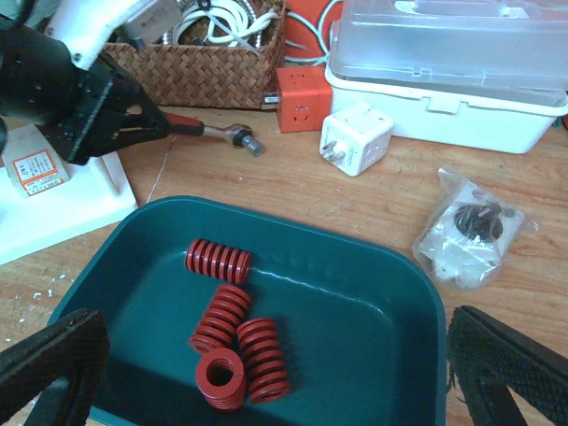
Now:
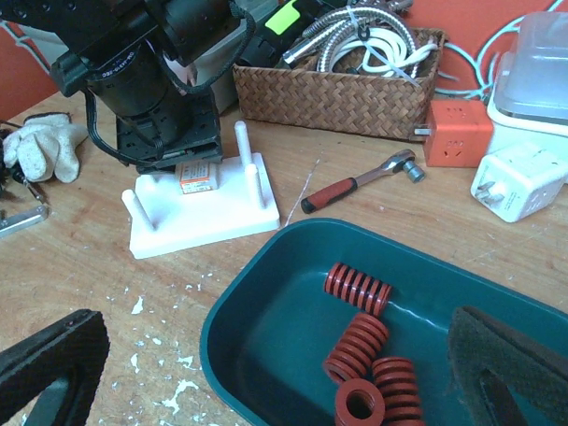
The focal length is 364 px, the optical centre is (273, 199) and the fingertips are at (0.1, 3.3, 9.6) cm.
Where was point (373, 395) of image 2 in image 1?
[232, 360]
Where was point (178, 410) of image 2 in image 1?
out of view
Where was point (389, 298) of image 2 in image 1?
[250, 264]
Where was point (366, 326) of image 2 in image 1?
[228, 296]
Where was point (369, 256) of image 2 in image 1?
[226, 228]
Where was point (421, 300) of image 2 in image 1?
[280, 260]
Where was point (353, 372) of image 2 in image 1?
[217, 343]
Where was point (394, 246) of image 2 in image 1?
[245, 213]
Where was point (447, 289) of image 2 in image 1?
[297, 246]
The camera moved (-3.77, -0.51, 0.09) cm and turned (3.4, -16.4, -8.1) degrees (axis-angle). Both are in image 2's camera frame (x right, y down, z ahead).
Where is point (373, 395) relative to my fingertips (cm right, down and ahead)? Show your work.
Same point in image 1: (232, 360)
Lens distortion: small
Corrected for the turn = (232, 360) rotated by (-3.4, 16.4, 8.1) degrees = (312, 386)
Parallax in x = 312 − 373 = -61 px
Pixels from centre = 312 − 273 = 39 px
Depth = (focal length × move right − pixels from centre × move ahead) / parallax = (364 × (-3.77) − 39 × 0.09) / (-61) = (-1372.28 − 3.51) / (-61) = -1375.79 / (-61) = 22.6 cm
Right of the camera = (x − centre x) × depth / focal length = (373 − 273) × 22.6 / 364 = 6.2 cm
Down from the camera = (y − centre y) × depth / focal length = (395 − 199) × 22.6 / 364 = 12.2 cm
From the fingertips = (right, down, depth) − fingertips = (6.2, 12.2, 22.6) − (0.1, 3.3, 9.6) = (6.1, 8.9, 13.0) cm
Between the fingers? no
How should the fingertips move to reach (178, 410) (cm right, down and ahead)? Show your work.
Same point in image 1: out of view, so can't triangulate
Depth ≈ 27.4 cm
Right of the camera = (x − centre x) × depth / focal length = (178 − 273) × 27.4 / 364 = -7.2 cm
Down from the camera = (y − centre y) × depth / focal length = (410 − 199) × 27.4 / 364 = 15.9 cm
From the fingertips = (right, down, depth) − fingertips = (-7.2, 15.9, 27.4) − (0.1, 3.3, 9.6) = (-7.3, 12.6, 17.8) cm
Between the fingers? no
